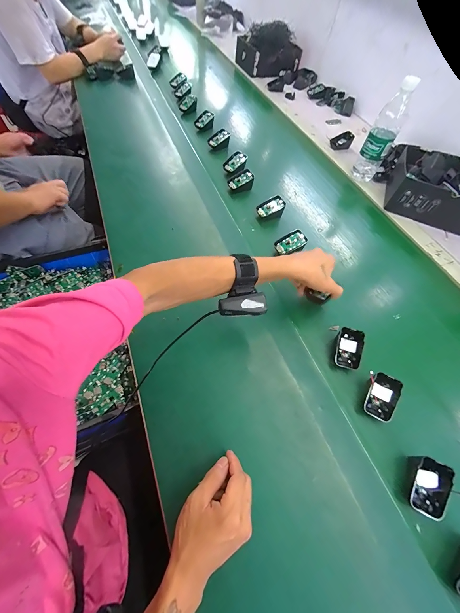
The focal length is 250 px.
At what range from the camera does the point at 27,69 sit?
95.1cm

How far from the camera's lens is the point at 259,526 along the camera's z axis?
33.6cm

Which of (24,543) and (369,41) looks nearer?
(24,543)

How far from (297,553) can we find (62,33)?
6.705 feet

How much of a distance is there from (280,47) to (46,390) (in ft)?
4.925

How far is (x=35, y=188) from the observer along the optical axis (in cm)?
60.7

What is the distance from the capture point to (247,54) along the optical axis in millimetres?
1090

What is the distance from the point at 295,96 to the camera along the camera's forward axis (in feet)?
3.341

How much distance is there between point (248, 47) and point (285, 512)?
1.597 metres

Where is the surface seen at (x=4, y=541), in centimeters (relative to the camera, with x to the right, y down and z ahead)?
(-19.9, 20.7, 21.7)

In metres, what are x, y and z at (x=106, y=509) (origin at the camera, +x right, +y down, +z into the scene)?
(-0.221, 0.365, 0.441)

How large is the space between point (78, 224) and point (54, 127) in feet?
2.776

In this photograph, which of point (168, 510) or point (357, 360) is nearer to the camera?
point (168, 510)

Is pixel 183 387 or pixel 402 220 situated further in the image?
pixel 402 220

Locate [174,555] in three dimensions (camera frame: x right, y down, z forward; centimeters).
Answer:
(-6.1, 27.4, 27.1)

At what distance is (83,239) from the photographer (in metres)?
0.696

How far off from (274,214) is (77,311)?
502 millimetres

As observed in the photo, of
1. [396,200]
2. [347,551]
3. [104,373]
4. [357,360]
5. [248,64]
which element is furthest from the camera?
[248,64]

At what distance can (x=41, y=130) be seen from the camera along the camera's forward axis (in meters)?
1.200

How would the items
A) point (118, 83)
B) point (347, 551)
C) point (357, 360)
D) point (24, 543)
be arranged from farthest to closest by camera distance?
point (118, 83)
point (357, 360)
point (347, 551)
point (24, 543)

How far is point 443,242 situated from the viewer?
61.9 cm

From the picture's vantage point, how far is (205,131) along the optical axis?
828mm

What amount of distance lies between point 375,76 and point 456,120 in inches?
12.69
